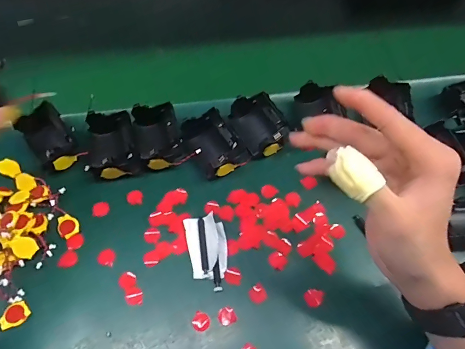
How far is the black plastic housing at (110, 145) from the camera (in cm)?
39.9
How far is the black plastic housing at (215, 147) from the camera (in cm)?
40.5
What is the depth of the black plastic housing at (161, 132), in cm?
40.6
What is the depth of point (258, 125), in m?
0.405
